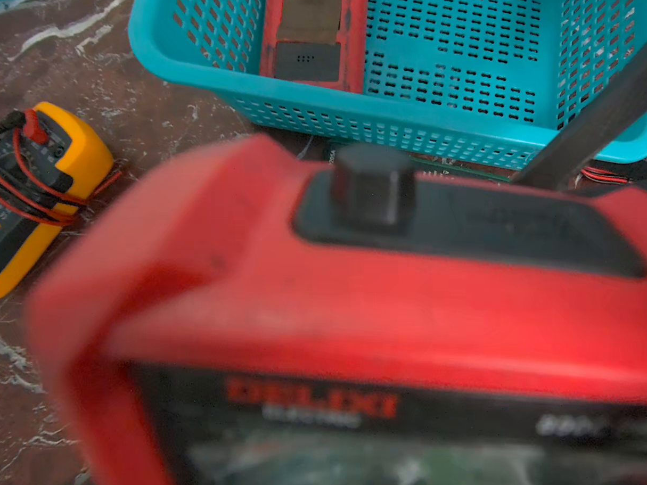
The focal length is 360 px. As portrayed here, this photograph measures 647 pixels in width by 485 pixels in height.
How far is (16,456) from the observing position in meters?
0.313

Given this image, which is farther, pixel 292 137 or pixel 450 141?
pixel 292 137

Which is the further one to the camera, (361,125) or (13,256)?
(13,256)

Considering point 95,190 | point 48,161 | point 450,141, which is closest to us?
point 450,141

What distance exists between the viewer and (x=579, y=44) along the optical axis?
0.300m

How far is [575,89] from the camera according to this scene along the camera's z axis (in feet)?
0.957

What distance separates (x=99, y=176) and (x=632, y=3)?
43.4cm

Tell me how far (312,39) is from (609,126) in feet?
0.927

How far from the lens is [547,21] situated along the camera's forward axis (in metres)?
0.344

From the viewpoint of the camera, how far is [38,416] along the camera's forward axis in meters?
0.318

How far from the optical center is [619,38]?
0.251 m

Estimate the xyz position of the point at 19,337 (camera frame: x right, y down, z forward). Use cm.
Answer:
(-23.3, 7.2, 33.4)

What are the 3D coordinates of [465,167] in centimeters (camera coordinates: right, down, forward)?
(13.2, -6.5, 31.7)

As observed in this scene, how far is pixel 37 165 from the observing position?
31.5 cm

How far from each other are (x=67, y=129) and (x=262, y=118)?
138mm

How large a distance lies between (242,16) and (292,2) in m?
0.044

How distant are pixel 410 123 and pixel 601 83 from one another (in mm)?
183

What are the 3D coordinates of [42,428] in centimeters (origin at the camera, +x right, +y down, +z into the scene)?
(-20.9, 13.5, 31.5)

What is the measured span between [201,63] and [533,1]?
1.086 feet

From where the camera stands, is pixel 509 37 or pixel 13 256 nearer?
pixel 13 256

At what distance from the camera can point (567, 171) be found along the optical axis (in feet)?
0.283

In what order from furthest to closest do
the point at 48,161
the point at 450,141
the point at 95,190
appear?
the point at 95,190, the point at 48,161, the point at 450,141

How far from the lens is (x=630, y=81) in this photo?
0.075 meters
